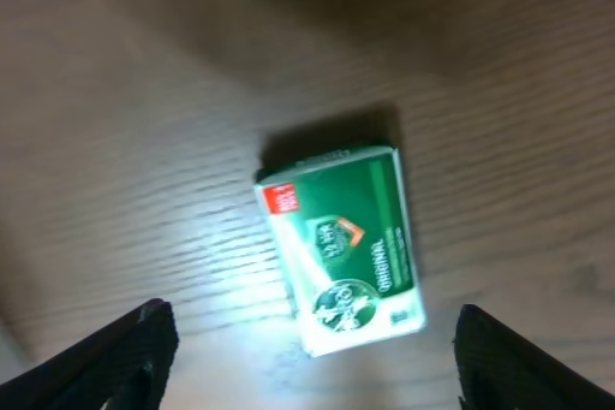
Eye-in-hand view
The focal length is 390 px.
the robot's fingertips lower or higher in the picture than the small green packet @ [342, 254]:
lower
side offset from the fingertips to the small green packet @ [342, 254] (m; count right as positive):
+0.013
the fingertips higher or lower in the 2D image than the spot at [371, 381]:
higher
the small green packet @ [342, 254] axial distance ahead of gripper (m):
0.059
